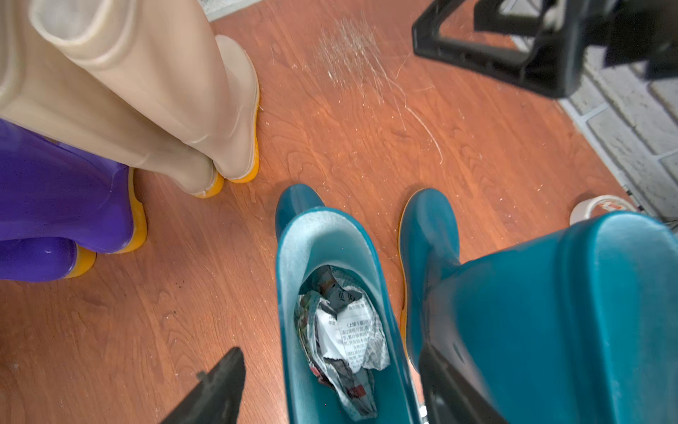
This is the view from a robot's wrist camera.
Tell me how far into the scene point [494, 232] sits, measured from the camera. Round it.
38 centimetres.
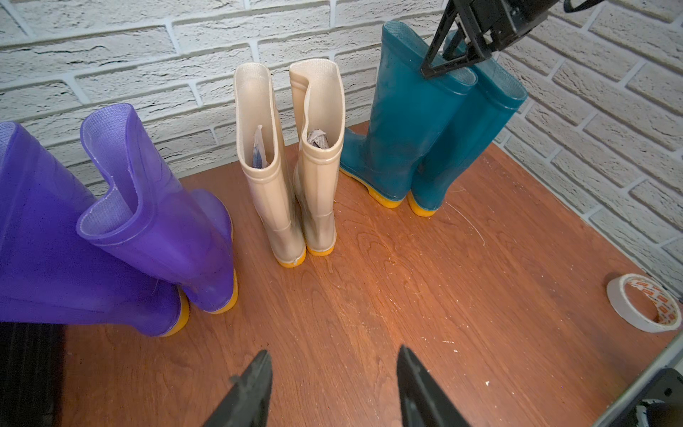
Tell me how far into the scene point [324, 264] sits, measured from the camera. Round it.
45 centimetres.
